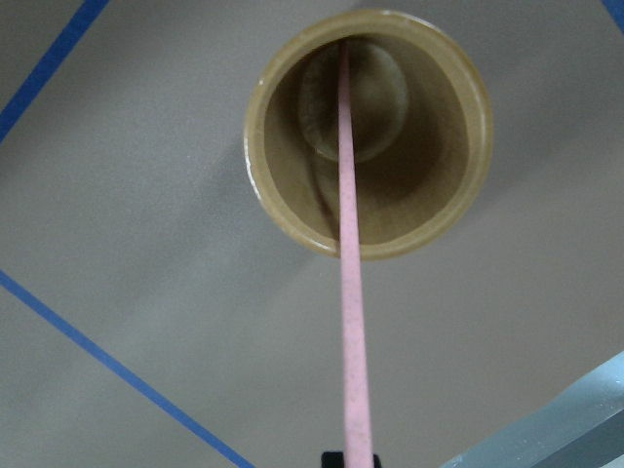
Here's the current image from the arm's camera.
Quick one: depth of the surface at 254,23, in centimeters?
About 24.9 centimeters from the camera.
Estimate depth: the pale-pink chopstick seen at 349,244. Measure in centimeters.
Roughly 15.2 centimeters from the viewpoint.
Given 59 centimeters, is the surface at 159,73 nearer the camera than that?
yes
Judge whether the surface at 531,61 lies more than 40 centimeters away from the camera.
no
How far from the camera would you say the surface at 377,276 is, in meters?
It's 0.302 meters away.
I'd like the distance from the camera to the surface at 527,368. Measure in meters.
Roughly 0.322 meters from the viewpoint.
